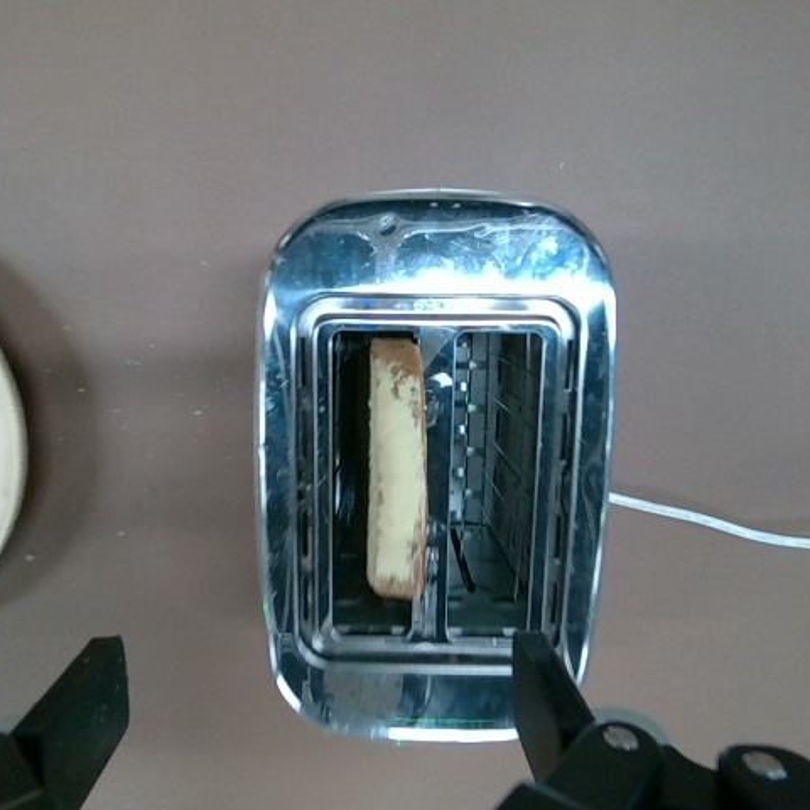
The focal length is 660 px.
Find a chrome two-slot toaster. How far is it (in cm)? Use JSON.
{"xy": [436, 395], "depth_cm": 27.8}
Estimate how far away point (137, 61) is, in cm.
42.7
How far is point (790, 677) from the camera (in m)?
0.48
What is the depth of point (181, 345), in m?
0.46
